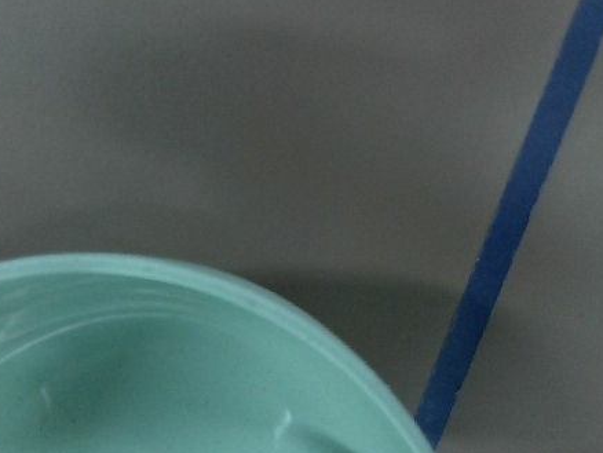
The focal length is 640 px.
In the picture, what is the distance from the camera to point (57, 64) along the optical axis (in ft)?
0.576

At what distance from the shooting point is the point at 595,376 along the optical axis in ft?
0.604

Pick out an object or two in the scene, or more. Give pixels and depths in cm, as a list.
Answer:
- pale mint-green glossy round bowl [121,387]: 17.9 cm
- brown-papered desk [259,83]: 17.5 cm

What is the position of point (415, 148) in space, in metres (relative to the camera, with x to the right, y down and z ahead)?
(0.031, -0.021, 0.176)

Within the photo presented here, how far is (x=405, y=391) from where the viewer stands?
0.185m

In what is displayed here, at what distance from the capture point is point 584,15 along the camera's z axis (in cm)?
17.1

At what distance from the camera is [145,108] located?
0.579 feet

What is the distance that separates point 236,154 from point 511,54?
0.078 meters

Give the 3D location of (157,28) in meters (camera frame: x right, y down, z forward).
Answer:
(-0.039, -0.053, 0.174)

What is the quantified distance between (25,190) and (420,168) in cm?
11.1

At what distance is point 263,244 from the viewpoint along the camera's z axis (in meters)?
0.180

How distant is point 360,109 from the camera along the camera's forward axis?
17.5 cm

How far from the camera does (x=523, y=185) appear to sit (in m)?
0.177

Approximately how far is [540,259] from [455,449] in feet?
0.201

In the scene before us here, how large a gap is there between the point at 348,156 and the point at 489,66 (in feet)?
0.144
